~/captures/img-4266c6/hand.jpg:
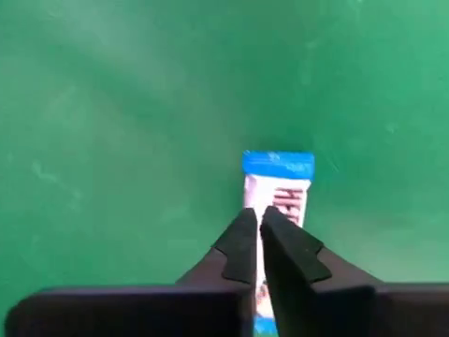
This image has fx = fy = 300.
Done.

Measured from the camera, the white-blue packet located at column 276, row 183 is 6 inches away.
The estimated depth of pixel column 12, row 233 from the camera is 7 inches.
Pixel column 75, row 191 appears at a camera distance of 7 inches.
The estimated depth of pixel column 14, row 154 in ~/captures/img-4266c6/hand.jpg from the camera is 7 inches.
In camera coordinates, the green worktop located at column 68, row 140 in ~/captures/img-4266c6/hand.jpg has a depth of 7 inches.
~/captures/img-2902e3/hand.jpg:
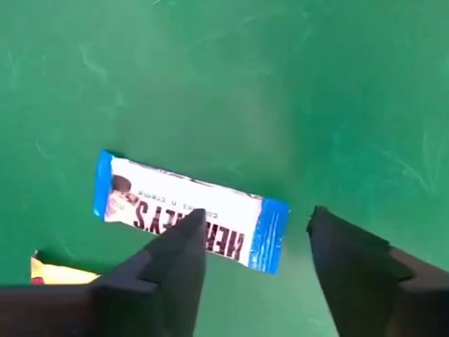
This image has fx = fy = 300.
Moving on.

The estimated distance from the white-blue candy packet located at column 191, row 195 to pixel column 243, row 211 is 1 inch.
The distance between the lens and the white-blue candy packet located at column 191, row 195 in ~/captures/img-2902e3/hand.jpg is 6 inches.
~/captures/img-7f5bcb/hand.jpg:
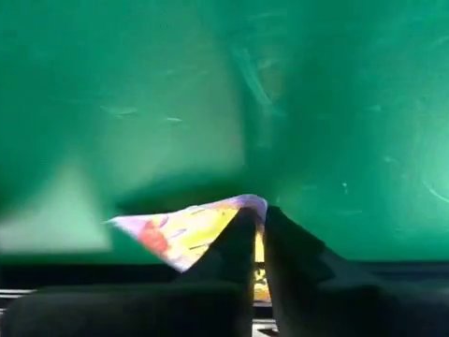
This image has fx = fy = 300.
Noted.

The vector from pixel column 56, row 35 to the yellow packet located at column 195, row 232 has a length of 3 inches.
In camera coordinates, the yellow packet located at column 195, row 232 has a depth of 5 inches.
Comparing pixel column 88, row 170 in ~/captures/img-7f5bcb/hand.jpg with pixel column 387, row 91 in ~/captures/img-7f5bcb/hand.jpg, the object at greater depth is pixel column 88, row 170 in ~/captures/img-7f5bcb/hand.jpg.
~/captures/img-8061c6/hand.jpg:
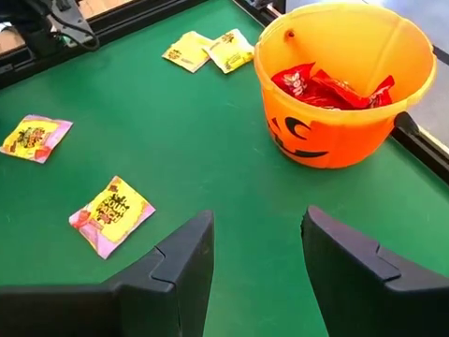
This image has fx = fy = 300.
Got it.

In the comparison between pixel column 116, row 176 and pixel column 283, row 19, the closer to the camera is pixel column 283, row 19.
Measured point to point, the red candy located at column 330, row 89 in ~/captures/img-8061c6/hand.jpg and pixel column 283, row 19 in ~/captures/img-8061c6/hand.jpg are 4 inches apart.
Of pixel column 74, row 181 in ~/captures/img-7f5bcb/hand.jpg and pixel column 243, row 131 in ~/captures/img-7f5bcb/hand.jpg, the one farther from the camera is pixel column 74, row 181 in ~/captures/img-7f5bcb/hand.jpg.
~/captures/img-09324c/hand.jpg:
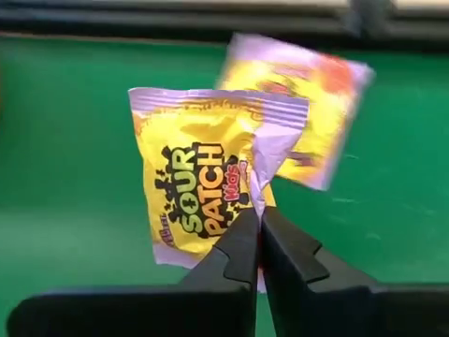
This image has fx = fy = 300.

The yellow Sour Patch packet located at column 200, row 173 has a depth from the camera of 5 inches.
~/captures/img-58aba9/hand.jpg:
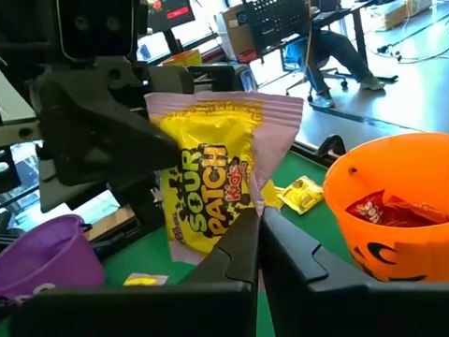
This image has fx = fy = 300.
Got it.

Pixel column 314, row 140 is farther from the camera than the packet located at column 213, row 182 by 95 inches.
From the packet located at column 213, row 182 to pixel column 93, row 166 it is 3 inches.
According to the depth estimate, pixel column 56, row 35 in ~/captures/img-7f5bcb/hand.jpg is 3 inches from the camera.
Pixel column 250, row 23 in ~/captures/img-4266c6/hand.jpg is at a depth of 6 inches.
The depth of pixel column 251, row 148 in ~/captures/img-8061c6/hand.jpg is 17 inches.
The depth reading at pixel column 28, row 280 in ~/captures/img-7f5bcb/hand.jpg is 7 inches.
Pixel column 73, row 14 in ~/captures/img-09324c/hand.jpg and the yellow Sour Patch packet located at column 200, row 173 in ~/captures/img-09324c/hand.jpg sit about 7 inches from each other.
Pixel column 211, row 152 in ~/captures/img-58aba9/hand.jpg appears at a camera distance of 5 inches.
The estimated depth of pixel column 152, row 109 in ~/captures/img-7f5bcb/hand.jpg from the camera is 3 inches.
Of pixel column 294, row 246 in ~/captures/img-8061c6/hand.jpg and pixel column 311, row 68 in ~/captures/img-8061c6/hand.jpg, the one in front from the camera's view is pixel column 294, row 246 in ~/captures/img-8061c6/hand.jpg.
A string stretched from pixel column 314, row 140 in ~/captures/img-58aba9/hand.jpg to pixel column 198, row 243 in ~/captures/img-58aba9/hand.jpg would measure 100 inches.
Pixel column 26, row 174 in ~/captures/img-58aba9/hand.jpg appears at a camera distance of 127 inches.
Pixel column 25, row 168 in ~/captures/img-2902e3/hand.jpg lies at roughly 6 inches from the camera.
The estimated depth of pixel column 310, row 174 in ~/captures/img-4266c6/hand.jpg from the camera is 6 inches.
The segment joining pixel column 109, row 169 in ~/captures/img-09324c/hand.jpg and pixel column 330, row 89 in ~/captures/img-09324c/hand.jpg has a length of 6 inches.
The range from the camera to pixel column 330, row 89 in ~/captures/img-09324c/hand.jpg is 7 inches.
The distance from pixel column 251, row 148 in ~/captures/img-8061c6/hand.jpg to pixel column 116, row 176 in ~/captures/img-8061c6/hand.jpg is 7 inches.
